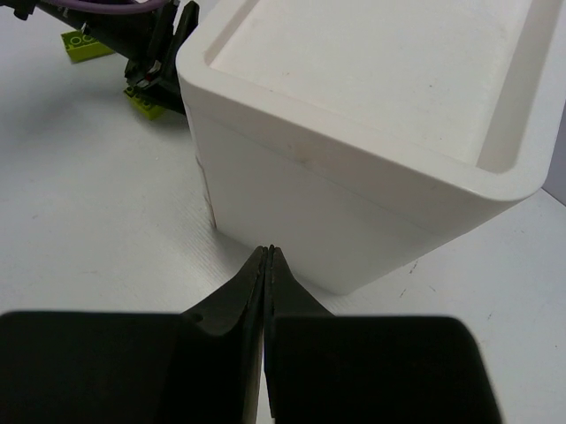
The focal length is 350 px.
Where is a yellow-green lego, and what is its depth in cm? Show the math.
Location: (152, 110)
Endpoints: (125, 93), (159, 115)
Size in the image = sqrt((159 - 125)^2 + (115 - 93)^2) = 40 px
Physical size ≈ 5.0 cm
Distance from the camera = focal length * physical size / size in the image = 350 * 5.0 / 40 = 43.8 cm
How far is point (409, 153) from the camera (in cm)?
16.0
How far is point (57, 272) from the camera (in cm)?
37.8
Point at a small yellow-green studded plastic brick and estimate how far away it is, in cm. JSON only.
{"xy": [81, 48], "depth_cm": 46.5}
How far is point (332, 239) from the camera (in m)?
0.267
